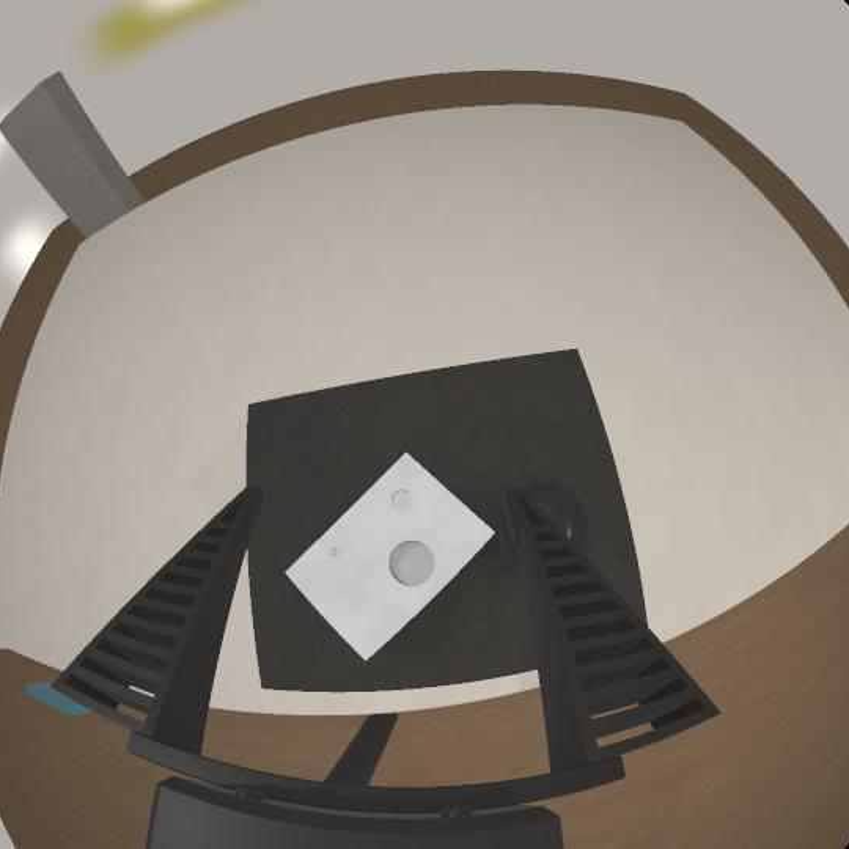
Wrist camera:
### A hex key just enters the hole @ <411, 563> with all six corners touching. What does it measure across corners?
1.5 inches

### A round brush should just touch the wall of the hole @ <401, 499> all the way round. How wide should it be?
0.7 inches

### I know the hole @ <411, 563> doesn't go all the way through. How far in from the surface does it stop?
0.5 inches

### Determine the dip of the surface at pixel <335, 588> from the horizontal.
0°

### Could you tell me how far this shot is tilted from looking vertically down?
22°

